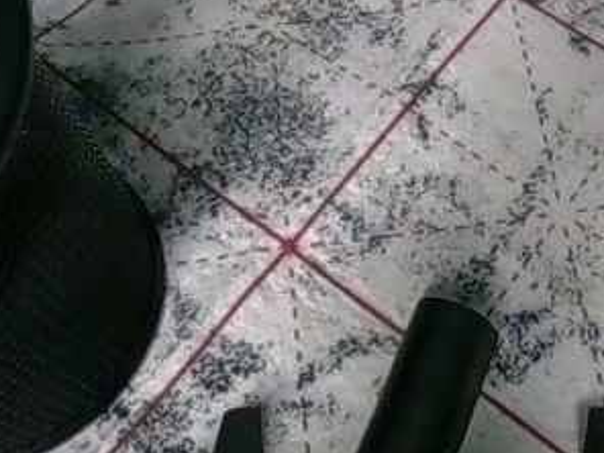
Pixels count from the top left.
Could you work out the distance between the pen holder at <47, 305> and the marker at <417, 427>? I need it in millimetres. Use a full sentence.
Measured in 3D, the distance from the pen holder at <47, 305> to the marker at <417, 427> is 77 mm.

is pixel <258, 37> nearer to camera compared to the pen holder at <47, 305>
no

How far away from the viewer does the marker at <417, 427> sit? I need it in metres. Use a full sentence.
From where the picture was taken, the marker at <417, 427> is about 0.168 m away.

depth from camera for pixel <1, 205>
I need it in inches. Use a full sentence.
From where the picture was taken, pixel <1, 205> is about 5.0 in away.

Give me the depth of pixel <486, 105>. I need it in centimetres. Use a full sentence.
The distance between the lens and pixel <486, 105> is 21.3 cm.

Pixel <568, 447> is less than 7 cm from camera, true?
no

